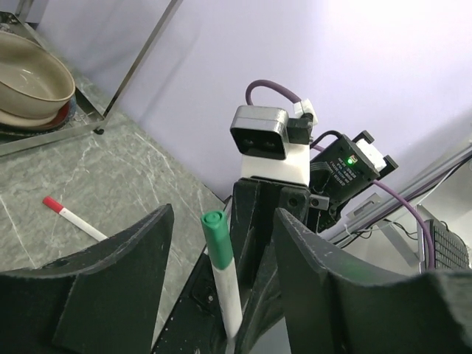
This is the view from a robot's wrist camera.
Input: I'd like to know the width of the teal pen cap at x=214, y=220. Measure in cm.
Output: 1.1 cm
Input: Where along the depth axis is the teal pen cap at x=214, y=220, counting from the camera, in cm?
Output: 13.5 cm
